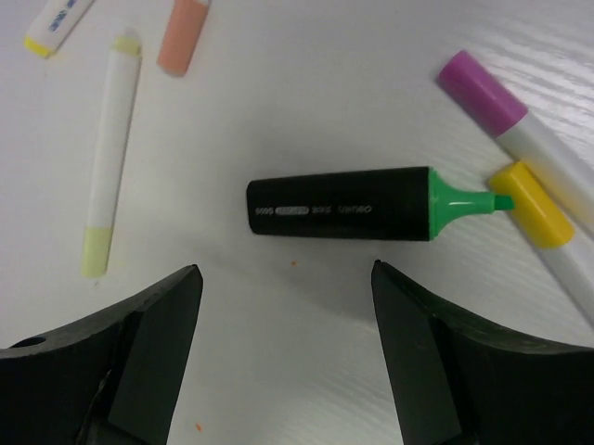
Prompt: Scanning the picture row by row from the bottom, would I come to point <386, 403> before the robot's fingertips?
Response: Yes.

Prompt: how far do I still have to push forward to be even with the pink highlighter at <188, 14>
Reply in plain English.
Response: 0.082 metres.

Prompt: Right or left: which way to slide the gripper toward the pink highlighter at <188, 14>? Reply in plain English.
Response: I'd say left.

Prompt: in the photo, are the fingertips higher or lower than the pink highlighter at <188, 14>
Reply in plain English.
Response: The fingertips are lower in the photo.

